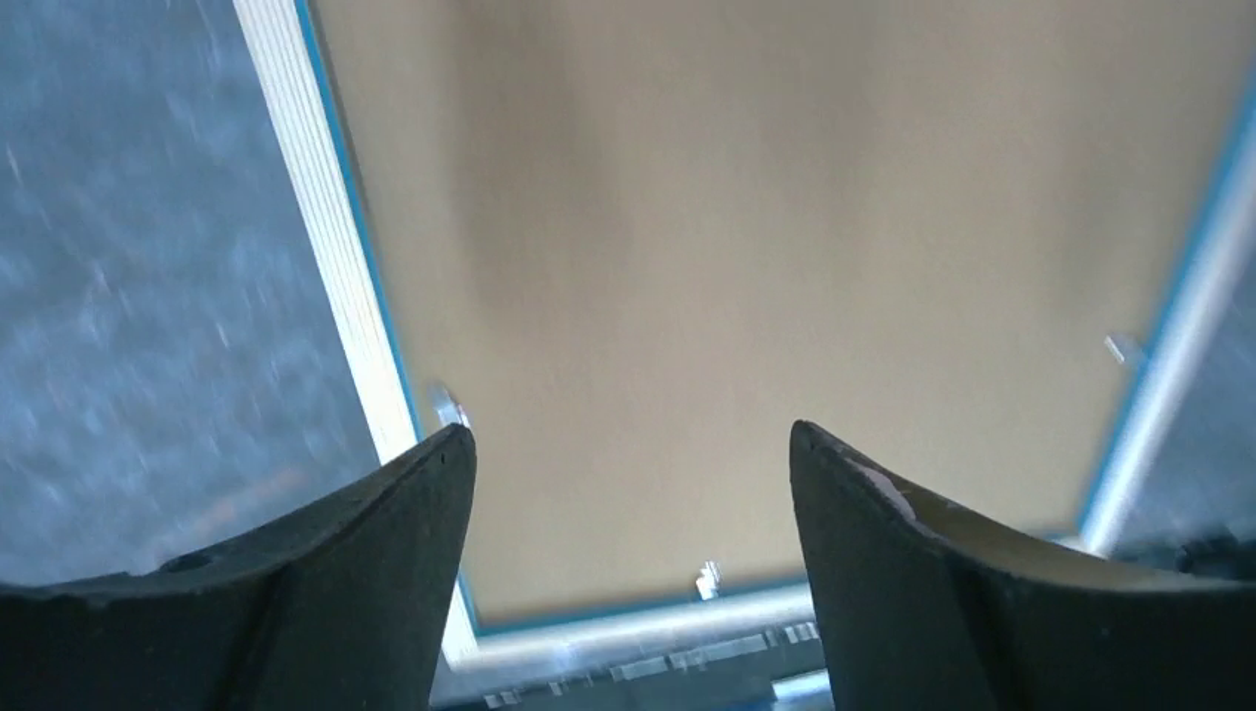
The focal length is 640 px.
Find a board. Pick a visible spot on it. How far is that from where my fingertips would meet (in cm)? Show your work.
Where the fingertips would meet: pixel (629, 438), depth ~ 14.9 cm
Board: pixel (741, 267), depth ~ 23.5 cm
Forward = object depth - fingertip depth = 23.5 - 14.9 = 8.6 cm
Right of the fingertips ~ 4.0 cm
Down from the fingertips ~ -5.2 cm
Distance = sqrt(forward**2 + right**2 + down**2) = sqrt(8.6**2 + 4.0**2 + (-5.2)**2) = 10.8 cm
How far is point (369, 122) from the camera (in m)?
0.193
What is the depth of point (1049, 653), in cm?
5.5
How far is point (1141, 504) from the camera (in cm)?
34.1
